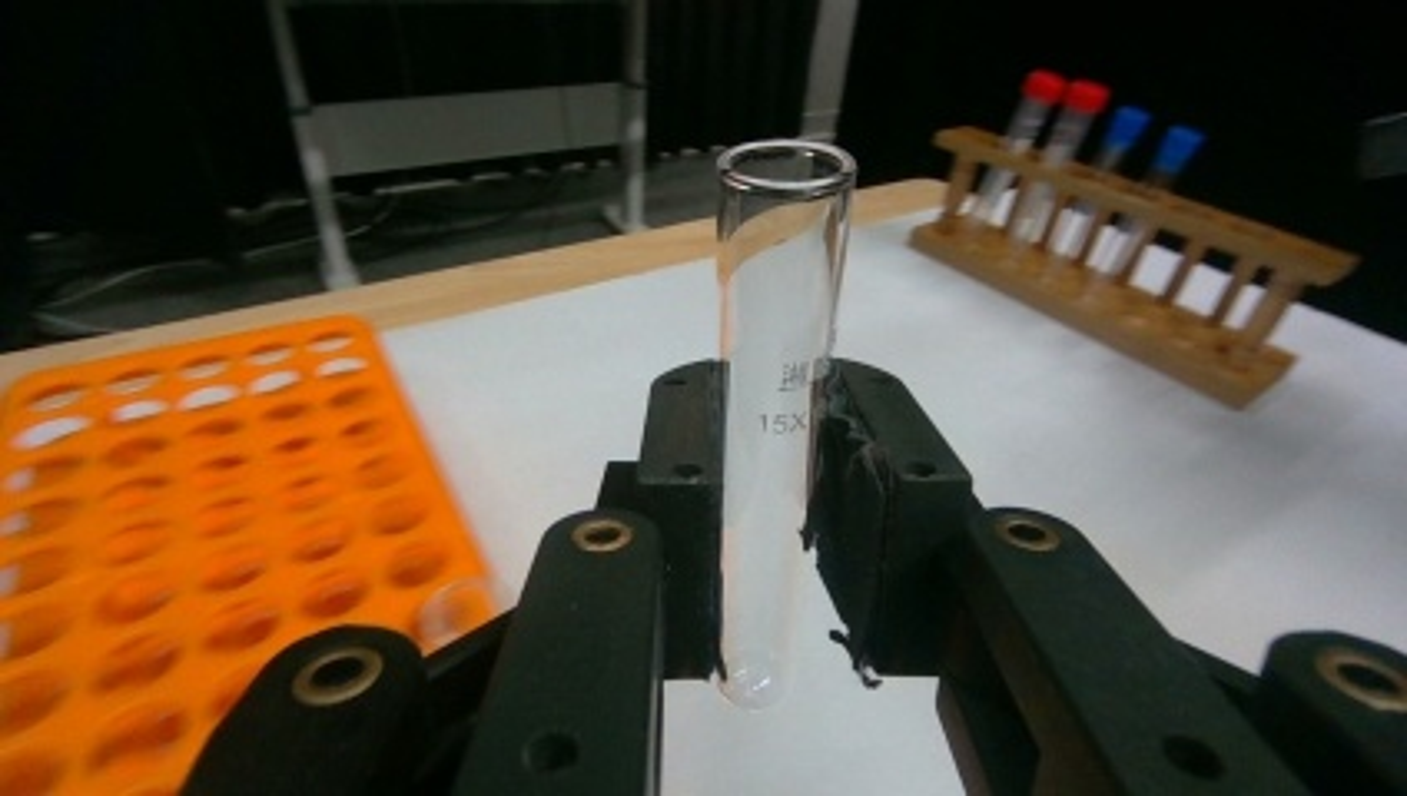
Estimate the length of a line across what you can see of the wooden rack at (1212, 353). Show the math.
True span ≈ 21.4 cm
Edge pixels: (942, 212), (1275, 324)
Span in pixels = √((1275 - 942)² + (324 - 212)²) = 351 px
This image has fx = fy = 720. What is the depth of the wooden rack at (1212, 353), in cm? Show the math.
Depth = focal length · true span / span in pixels = 720 · 21.4 / 351 = 43.9 cm
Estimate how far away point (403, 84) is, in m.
1.736
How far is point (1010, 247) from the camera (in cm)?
51.0
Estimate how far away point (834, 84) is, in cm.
280.8
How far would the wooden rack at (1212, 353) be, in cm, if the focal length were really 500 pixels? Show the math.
Depth = focal length · true span / span in pixels = 500 · 21.4 / 351 = 30.5 cm
